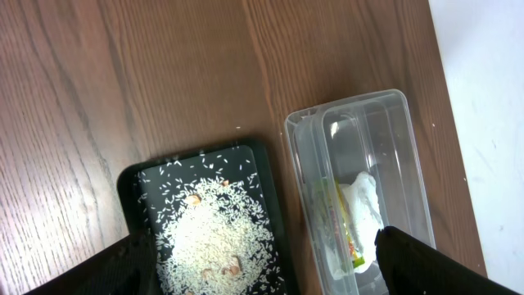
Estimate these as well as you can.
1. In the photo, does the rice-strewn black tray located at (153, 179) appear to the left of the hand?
yep
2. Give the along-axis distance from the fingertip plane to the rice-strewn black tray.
Approximately 23.1 cm.
